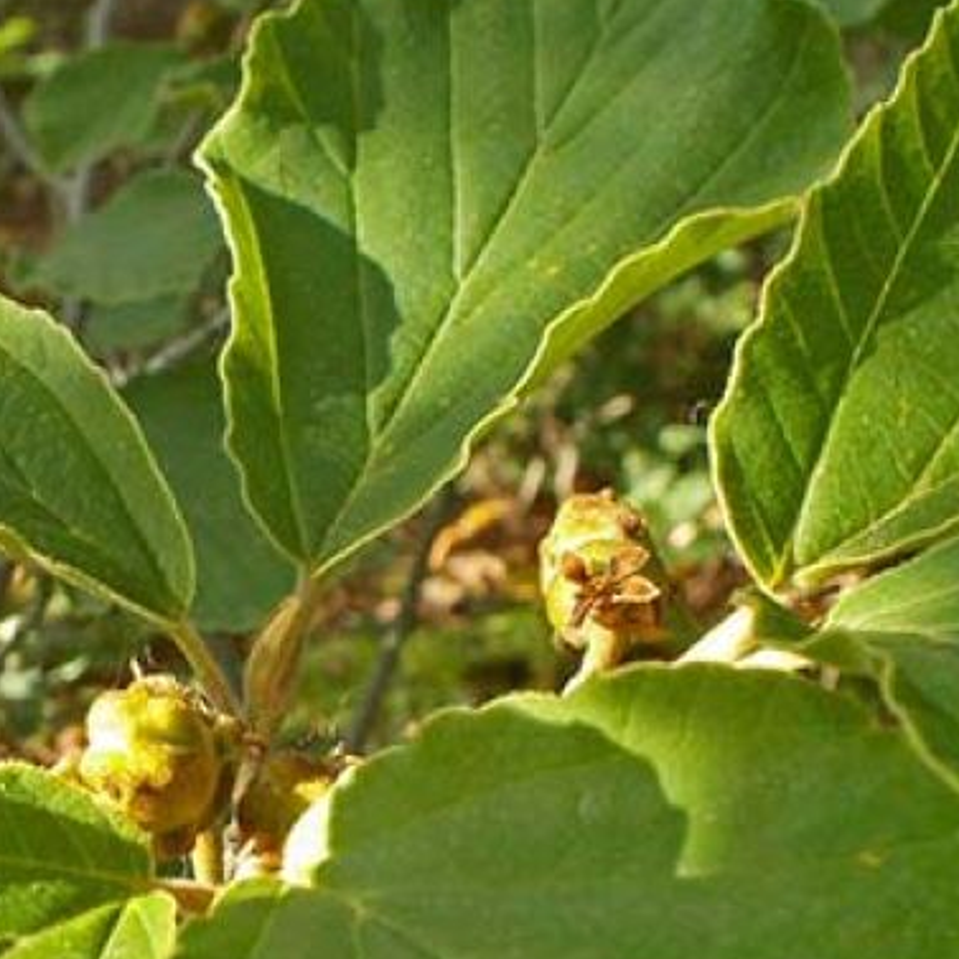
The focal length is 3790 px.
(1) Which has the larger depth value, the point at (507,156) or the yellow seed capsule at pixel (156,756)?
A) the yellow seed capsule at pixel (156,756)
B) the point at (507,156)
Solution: B
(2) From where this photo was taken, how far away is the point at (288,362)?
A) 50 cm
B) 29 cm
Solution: B
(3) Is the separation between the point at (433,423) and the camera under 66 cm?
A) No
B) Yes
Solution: B
